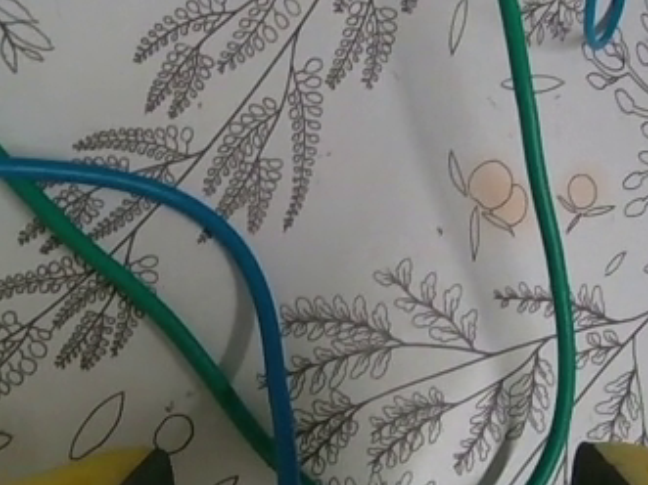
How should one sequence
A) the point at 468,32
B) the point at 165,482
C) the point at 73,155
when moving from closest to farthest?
1. the point at 165,482
2. the point at 73,155
3. the point at 468,32

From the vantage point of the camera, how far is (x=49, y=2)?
11.3 centimetres

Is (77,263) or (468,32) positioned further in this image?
(468,32)

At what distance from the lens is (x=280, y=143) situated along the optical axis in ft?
0.41

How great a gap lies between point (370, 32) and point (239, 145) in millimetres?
31

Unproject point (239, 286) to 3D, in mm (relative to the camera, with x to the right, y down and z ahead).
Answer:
(-13, 7, 123)

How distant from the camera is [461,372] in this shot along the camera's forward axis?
0.445ft

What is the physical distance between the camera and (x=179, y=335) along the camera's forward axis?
0.12 m

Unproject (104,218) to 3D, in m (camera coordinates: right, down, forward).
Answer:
(-0.033, -0.004, 0.116)

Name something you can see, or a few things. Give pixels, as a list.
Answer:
- green cable (529, 122)
- blue cable (241, 247)

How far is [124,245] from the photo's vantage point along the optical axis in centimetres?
11.7

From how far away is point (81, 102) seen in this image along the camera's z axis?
115mm

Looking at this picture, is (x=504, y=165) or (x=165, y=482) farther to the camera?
(x=504, y=165)

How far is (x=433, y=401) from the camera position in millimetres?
134

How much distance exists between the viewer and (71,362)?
11.4cm

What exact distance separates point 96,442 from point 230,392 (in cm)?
2.1

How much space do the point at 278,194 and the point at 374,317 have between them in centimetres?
2.7
